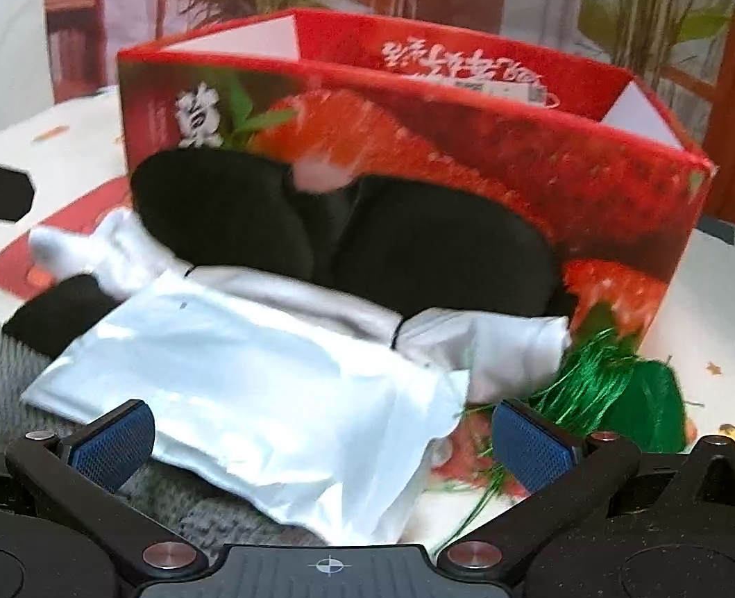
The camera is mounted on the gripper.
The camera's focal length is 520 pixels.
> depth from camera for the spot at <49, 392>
Its depth is about 0.18 m.
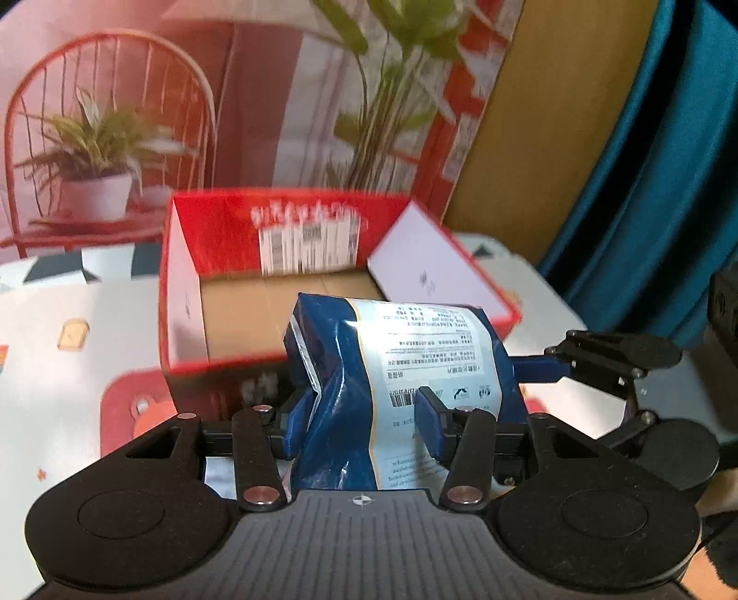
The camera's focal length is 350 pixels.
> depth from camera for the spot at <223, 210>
Its depth is about 0.34 m.
